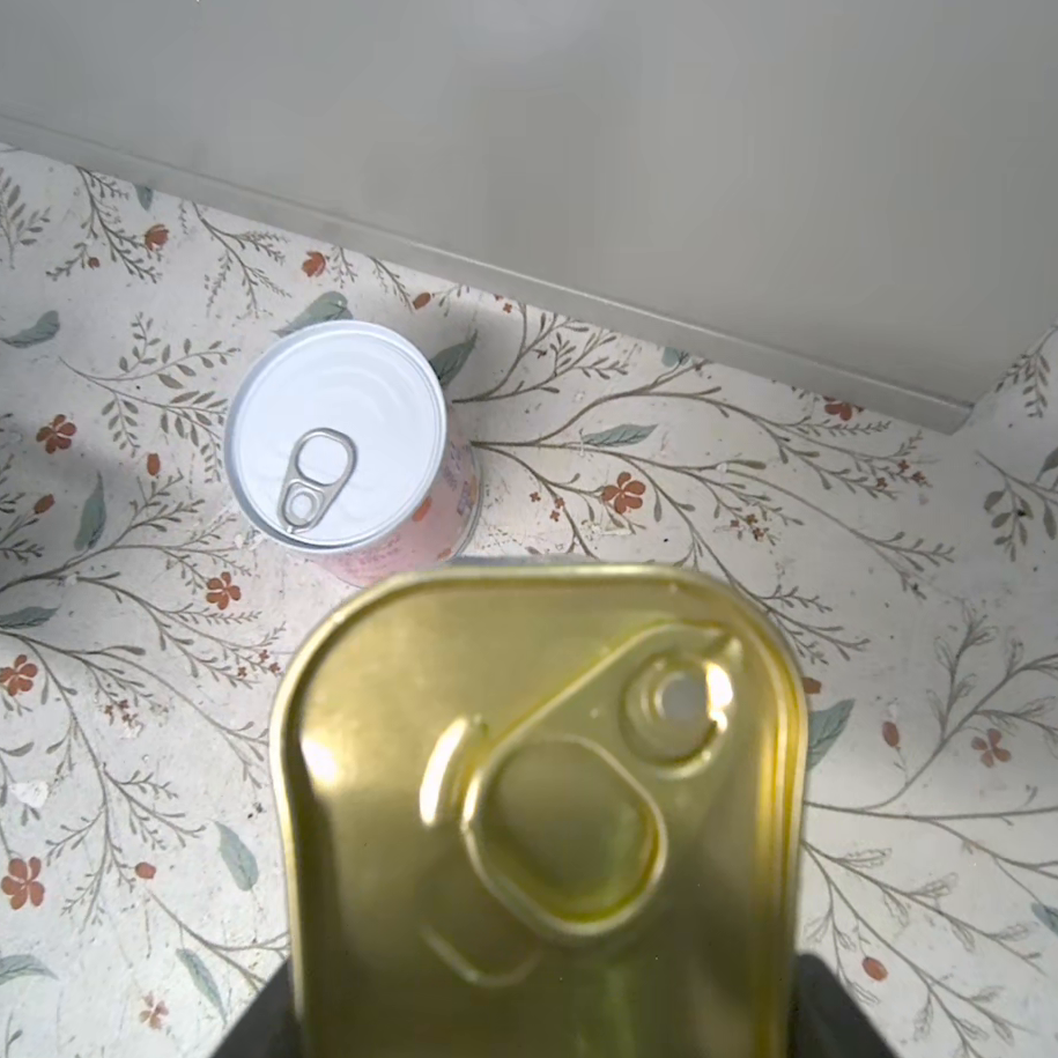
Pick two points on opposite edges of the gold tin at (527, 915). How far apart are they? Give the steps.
True size ≈ 5.2 cm
Edge pixels: (291, 915), (794, 915)
Apparent size = 794 − 291 = 503 px
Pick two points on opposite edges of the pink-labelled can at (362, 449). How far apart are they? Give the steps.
True size ≈ 7.3 cm
Edge pixels: (241, 508), (449, 408)
Apparent size = √((449 − 241)² + (508 − 408)²) = 231 px
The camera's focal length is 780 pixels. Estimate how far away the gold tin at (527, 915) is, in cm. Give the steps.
Distance = focal length × true size ÷ apparent size = 780 × 5.2 ÷ 503 = 8.1 cm
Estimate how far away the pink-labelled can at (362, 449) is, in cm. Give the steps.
Distance = focal length × true size ÷ apparent size = 780 × 7.3 ÷ 231 = 24.6 cm
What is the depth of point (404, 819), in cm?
7.9
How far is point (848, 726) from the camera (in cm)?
27.3
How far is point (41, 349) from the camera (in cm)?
34.4
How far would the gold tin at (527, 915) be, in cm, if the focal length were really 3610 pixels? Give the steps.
Distance = focal length × true size ÷ apparent size = 3610 × 5.2 ÷ 503 = 37.3 cm
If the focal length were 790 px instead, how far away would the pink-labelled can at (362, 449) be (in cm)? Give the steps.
Distance = focal length × true size ÷ apparent size = 790 × 7.3 ÷ 231 = 25.0 cm
